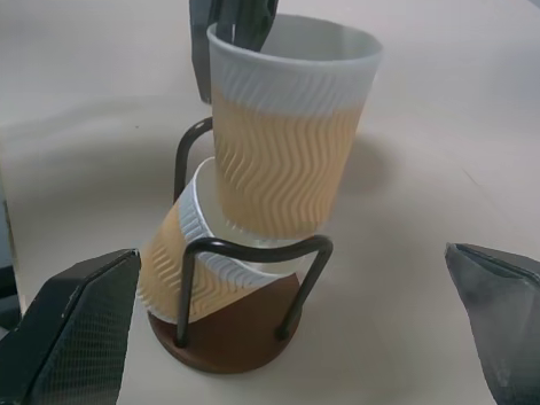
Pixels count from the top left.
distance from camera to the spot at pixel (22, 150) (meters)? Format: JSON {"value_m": 0.343}
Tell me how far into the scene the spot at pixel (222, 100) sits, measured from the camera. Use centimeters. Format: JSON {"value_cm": 17.1}
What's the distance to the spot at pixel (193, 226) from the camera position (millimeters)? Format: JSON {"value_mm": 212}
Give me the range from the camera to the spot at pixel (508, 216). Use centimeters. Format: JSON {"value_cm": 40.8}
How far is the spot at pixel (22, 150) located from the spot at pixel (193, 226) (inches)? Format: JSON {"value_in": 8.2}
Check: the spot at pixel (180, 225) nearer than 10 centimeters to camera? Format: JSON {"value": false}
